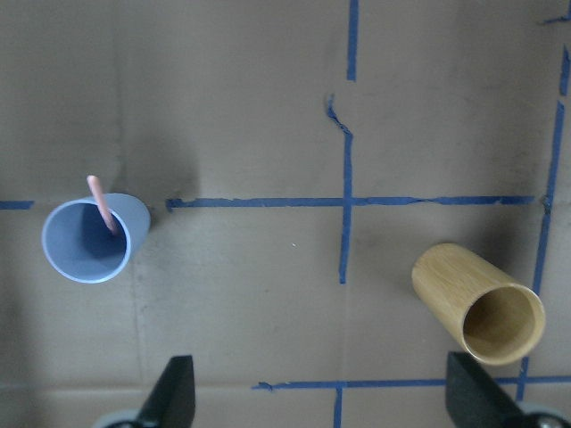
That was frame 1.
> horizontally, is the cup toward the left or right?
left
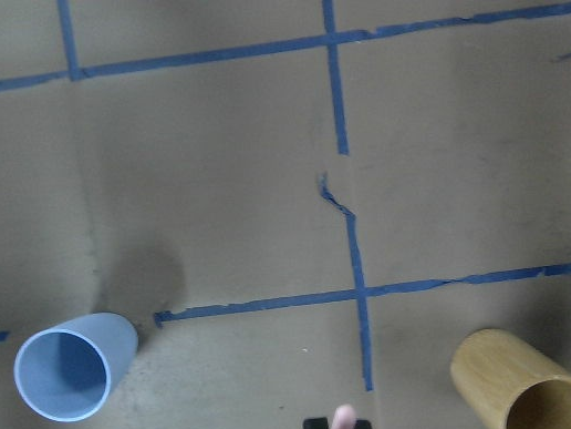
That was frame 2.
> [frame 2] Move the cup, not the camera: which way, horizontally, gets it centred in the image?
right
